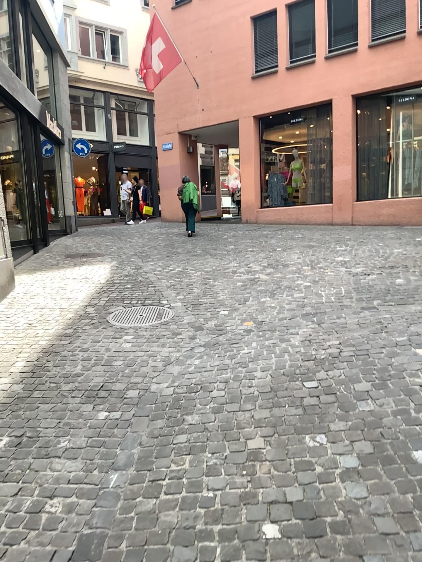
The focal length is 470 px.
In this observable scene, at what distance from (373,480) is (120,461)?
1281mm

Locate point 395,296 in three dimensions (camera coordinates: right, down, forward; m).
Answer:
(1.87, 0.22, 4.72)

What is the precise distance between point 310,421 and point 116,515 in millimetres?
1155

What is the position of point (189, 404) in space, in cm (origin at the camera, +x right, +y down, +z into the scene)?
(-14, 84, 305)

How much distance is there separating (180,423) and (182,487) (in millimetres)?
594

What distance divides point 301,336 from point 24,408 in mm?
2231

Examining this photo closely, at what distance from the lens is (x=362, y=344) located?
3.62m

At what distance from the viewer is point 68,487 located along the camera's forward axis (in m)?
2.32

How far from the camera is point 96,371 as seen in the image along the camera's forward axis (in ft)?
12.0

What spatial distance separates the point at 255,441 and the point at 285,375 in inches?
31.9

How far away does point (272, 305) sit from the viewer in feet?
16.4

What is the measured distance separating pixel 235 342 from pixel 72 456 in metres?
1.82

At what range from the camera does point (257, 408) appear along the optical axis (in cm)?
288

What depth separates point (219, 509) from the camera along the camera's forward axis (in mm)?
2066

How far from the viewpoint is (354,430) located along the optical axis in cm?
251

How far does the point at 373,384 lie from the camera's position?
2957 millimetres

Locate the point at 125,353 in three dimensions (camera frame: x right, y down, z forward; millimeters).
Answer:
(-722, 670, 3984)

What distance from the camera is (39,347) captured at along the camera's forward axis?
4184mm
